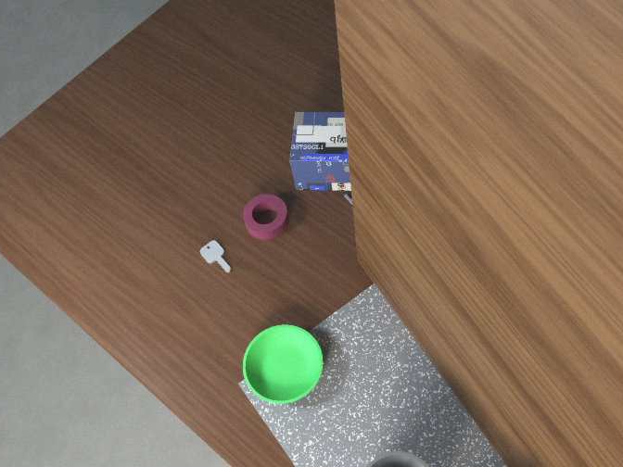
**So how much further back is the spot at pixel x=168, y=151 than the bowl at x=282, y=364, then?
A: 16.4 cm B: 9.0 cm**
A

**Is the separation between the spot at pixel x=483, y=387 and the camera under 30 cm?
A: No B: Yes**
A

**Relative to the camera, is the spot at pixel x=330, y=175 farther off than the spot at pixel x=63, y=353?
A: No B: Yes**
A

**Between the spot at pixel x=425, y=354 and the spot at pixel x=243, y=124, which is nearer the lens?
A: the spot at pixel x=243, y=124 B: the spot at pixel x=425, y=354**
B

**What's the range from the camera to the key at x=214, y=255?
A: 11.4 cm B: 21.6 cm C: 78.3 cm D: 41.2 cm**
C

